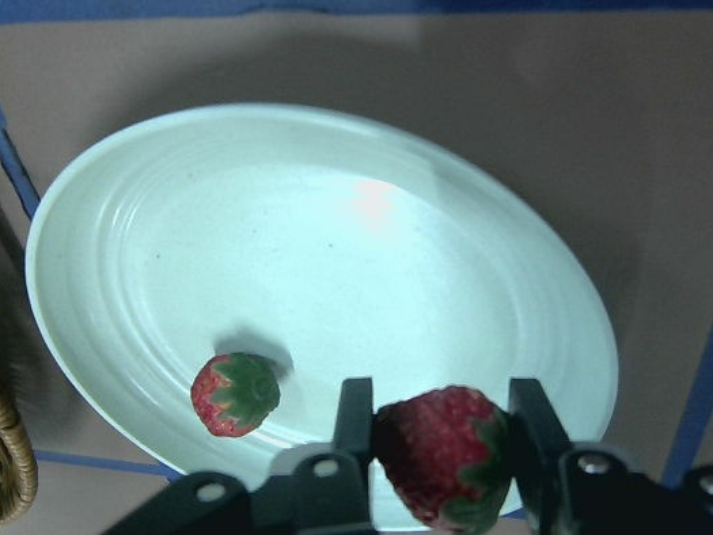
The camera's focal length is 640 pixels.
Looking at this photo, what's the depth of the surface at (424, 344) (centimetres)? 22.7 cm
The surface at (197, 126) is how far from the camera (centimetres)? 16.7 cm
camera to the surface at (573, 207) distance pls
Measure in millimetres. 182 mm
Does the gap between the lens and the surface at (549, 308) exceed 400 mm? nope
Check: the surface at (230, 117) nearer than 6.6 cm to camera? nope
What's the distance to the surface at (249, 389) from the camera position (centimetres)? 23.6 cm
